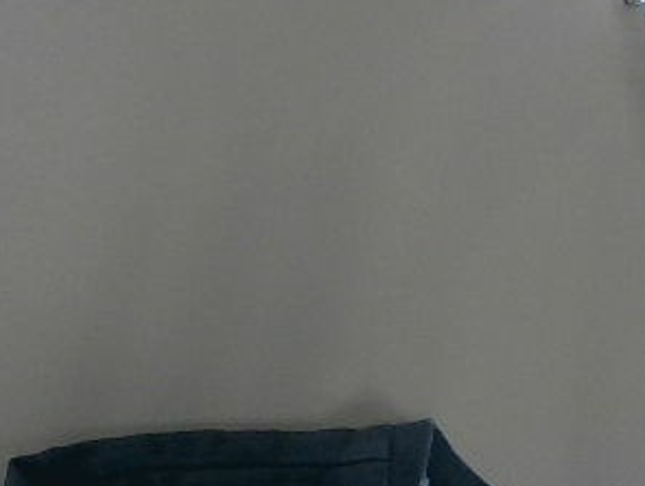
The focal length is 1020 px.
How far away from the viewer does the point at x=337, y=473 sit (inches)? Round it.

About 14 in

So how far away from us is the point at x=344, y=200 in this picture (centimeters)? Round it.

About 40 cm

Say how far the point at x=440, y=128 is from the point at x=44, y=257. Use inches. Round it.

About 7 in

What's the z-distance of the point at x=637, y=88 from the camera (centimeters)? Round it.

About 52 cm

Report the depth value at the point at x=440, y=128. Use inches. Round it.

About 17 in

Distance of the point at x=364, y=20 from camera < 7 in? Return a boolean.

False

